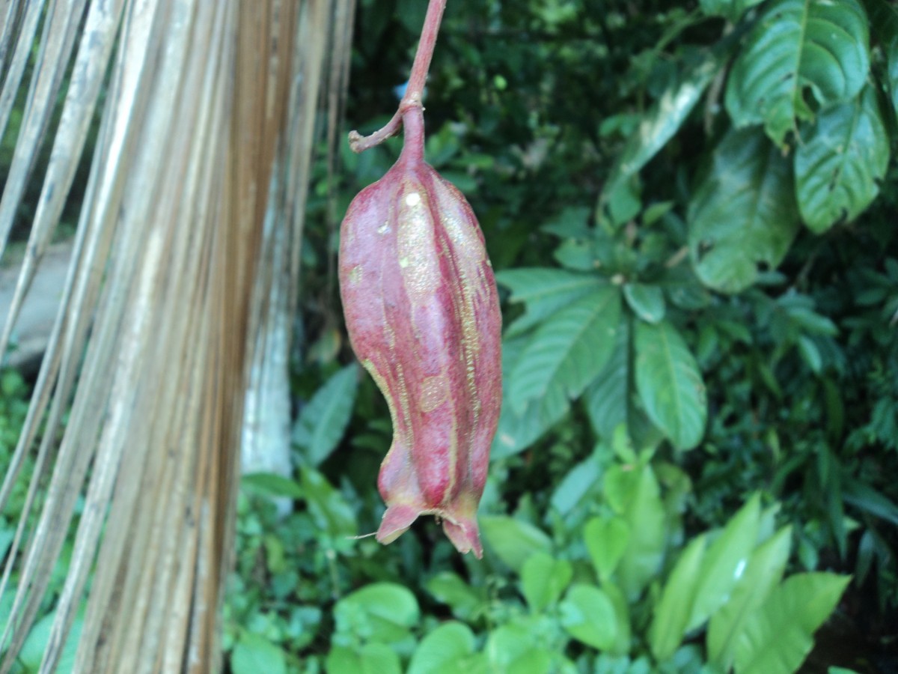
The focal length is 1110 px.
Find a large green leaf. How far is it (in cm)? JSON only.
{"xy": [741, 212], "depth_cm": 75.3}
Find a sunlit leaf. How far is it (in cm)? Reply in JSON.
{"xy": [841, 162], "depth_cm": 65.1}
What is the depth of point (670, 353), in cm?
85.0
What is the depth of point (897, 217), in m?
0.96
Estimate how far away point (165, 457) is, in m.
0.56
